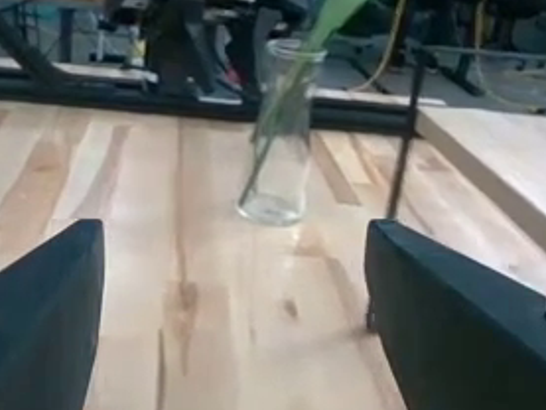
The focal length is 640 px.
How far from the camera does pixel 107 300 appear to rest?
0.40m

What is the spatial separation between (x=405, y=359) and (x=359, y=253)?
0.42m

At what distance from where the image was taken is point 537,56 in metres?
4.61

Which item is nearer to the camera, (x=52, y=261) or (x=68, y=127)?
(x=52, y=261)

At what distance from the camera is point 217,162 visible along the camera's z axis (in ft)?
2.08

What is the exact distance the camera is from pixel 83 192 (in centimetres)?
52.9

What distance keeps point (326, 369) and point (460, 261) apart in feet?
0.99

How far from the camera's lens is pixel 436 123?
34.5 cm

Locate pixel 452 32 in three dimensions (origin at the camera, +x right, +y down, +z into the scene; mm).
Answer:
(1257, -1230, 4652)

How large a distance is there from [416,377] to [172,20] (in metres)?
0.46

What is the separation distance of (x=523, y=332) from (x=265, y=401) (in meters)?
0.29

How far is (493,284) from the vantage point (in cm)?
8.7

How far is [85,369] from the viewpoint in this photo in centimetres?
9.4

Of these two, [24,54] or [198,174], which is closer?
[198,174]

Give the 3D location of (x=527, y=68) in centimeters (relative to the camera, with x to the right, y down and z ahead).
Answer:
(175.5, -96.6, 465.8)

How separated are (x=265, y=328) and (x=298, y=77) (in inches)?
7.63

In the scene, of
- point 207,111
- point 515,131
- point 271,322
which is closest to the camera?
point 515,131

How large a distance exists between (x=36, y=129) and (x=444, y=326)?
61.5cm

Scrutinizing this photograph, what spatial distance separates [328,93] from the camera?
2.844 feet

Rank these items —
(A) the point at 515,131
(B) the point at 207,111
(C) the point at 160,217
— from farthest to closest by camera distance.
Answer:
(B) the point at 207,111, (C) the point at 160,217, (A) the point at 515,131

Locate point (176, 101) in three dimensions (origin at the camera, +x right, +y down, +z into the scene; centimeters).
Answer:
(-11.3, -12.0, 73.4)

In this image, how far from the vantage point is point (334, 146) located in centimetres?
72.6

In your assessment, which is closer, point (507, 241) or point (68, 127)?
point (507, 241)
